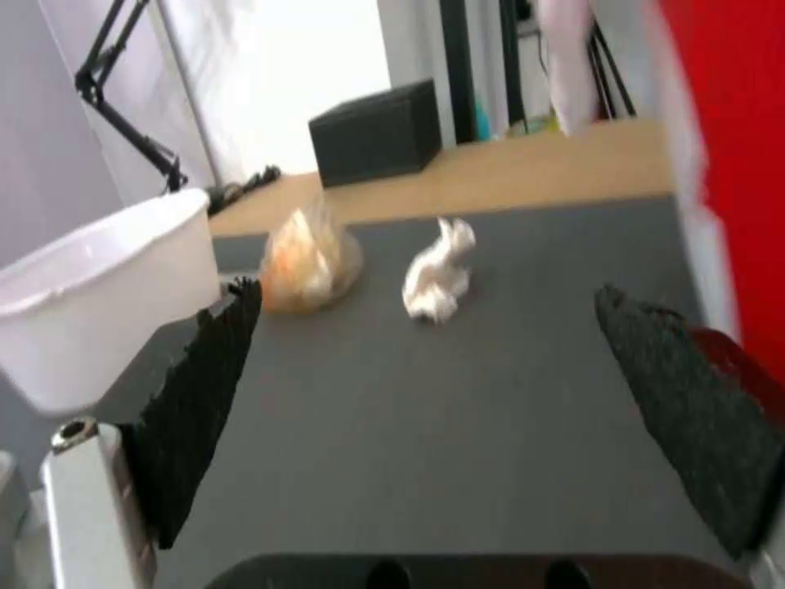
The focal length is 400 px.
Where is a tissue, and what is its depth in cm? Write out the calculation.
Pixel: (438, 274)
Endpoints: (414, 257), (469, 285)
Size in pixels = sqrt((469 - 414)^2 + (285 - 257)^2) = 62 px
Actual size: about 5.5 cm
Distance from the camera = focal length * actual size / size in pixels = 400 * 5.5 / 62 = 35.5 cm
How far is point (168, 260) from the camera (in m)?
0.36
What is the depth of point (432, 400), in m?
0.27
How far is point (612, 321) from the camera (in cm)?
11.1
